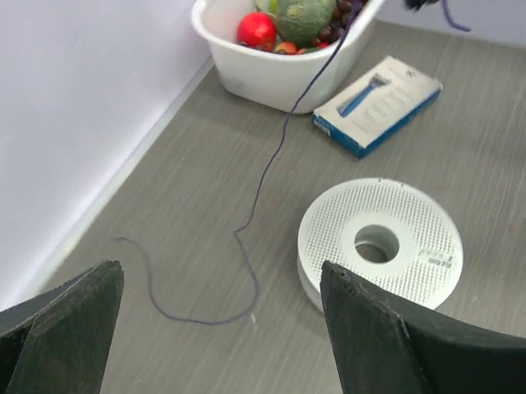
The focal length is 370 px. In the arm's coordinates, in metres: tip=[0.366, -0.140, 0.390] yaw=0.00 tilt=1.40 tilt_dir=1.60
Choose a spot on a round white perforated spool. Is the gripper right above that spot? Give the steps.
Round white perforated spool: at (392, 216)
Spot straight below the gripper: (274, 381)
Offset right in the image ≈ 0.171 m
Offset up in the image ≈ 0.189 m
Image right, in the arm's axes = (cos(yaw), sin(yaw)) = (cos(0.00), sin(0.00)) = (1.000, 0.000)
Image up, in the arm's axes = (-sin(yaw), cos(yaw)) = (0.000, 1.000)
Move = offset right * image right + offset up * image up = 0.171 * (1.000, 0.000) + 0.189 * (0.000, 1.000) = (0.171, 0.189) m
New position = tip + move = (0.366, -0.140) + (0.171, 0.189) = (0.537, 0.049) m
Length of the move = sqrt(0.171^2 + 0.189^2) = 0.255 m
Lined up (within 0.02 m)? 0.255 >= 0.02, so no
